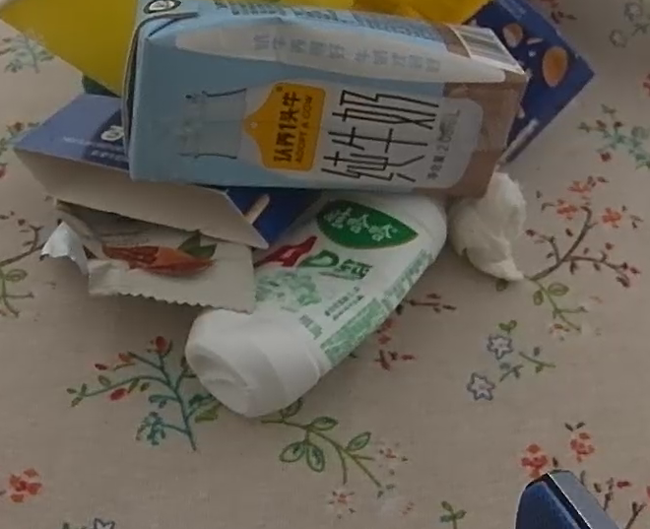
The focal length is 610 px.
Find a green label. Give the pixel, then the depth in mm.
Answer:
[309, 315], 209 mm

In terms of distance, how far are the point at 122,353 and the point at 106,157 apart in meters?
0.07

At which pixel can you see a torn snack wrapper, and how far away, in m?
[161, 261], 0.218 m

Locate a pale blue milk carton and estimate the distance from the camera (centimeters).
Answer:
(309,112), 20.4 centimeters

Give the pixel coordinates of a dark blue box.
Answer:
(526, 49)

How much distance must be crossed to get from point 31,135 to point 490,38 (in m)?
0.17

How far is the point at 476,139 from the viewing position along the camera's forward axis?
219 millimetres

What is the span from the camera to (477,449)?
216 mm

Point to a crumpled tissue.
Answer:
(490,221)

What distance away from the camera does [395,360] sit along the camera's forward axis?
234 millimetres

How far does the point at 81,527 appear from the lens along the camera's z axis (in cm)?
18.9

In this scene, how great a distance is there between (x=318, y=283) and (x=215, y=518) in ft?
0.26

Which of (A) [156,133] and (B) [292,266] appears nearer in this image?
(A) [156,133]

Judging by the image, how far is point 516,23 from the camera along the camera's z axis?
0.27 metres

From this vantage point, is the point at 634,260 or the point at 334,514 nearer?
the point at 334,514

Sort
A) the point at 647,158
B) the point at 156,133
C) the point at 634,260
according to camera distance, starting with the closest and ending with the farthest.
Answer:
1. the point at 156,133
2. the point at 634,260
3. the point at 647,158

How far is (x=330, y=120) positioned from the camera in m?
0.21

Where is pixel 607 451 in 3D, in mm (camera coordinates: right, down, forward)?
(97, 62, 218)

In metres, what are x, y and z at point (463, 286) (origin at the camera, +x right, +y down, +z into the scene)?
(0.051, 0.008, 0.255)

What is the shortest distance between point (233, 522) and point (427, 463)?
0.205 feet

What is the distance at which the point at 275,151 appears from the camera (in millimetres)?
210

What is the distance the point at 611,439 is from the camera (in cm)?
22.1
